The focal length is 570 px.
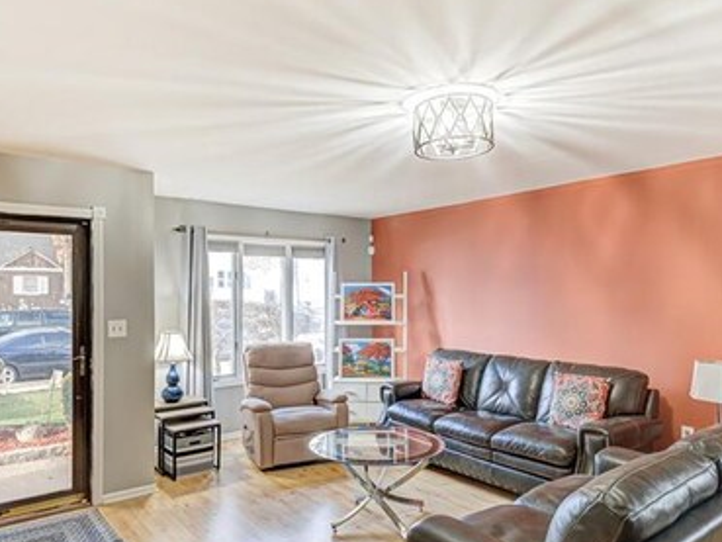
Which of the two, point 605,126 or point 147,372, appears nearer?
point 605,126

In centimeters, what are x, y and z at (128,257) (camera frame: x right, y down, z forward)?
(-173, -9, 423)

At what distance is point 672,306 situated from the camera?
4.25 metres

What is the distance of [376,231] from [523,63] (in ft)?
15.4

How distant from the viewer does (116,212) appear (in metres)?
4.20

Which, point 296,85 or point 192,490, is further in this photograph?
point 192,490

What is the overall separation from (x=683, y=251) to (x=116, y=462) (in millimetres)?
4465

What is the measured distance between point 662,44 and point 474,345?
389cm

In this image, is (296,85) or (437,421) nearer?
(296,85)

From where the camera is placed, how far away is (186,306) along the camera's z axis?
5592mm

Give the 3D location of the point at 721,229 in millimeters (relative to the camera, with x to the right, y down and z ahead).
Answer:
(2512, -271, 4009)

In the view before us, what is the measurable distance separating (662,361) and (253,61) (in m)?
3.66

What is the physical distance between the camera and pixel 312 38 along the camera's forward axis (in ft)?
7.20

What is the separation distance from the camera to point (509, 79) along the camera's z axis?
102 inches

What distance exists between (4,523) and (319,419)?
238cm

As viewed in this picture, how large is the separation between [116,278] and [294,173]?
1556 mm

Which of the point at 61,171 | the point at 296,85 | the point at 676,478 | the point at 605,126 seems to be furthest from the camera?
the point at 61,171

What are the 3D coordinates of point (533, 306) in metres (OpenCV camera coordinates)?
(1.58, 0.34, 5.22)

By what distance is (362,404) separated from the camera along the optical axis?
619cm

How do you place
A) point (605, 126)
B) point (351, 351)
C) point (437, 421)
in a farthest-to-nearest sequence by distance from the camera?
1. point (351, 351)
2. point (437, 421)
3. point (605, 126)

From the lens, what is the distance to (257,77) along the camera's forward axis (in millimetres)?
2574

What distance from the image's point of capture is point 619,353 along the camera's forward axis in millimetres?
4545

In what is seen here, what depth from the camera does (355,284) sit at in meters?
6.52
